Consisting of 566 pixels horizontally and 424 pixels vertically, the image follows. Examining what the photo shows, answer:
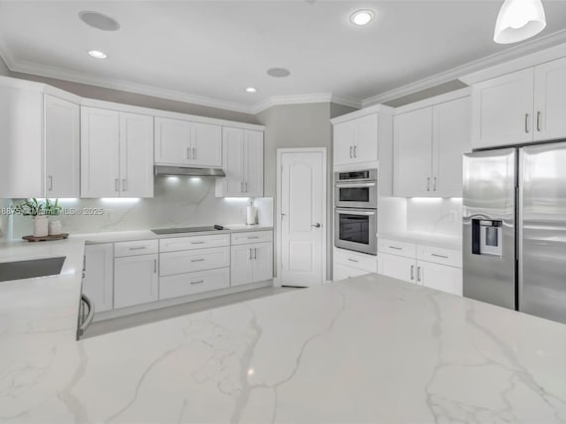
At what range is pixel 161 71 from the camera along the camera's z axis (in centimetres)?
367

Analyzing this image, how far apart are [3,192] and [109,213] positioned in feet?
3.62

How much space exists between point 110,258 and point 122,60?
2.07m

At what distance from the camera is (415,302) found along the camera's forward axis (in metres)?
1.19

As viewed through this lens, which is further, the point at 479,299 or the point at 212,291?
the point at 212,291

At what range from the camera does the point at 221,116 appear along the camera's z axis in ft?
15.8

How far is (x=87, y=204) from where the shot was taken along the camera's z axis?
385 cm

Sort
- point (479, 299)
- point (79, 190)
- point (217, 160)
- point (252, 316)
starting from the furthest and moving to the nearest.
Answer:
point (217, 160)
point (79, 190)
point (479, 299)
point (252, 316)

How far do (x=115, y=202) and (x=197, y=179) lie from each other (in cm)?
108

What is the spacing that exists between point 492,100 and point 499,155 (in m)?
0.51

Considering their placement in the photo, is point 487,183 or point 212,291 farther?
point 212,291

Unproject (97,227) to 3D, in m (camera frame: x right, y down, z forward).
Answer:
(-2.20, 0.18, 3.92)

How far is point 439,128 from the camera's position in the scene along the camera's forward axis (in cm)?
338

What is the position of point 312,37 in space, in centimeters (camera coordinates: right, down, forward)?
(27, -156, 288)

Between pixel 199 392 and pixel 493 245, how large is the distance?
276 cm

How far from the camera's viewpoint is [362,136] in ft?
13.0

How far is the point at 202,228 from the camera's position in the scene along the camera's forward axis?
4.47 metres

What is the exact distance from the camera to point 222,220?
4831mm

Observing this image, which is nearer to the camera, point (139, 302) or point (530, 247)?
point (530, 247)

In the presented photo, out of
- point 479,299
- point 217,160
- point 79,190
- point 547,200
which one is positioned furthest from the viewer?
point 217,160

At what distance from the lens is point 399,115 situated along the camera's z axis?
12.5 ft

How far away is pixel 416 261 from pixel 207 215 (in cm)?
286

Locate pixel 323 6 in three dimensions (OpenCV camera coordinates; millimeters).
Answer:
(305, -1545, 2415)
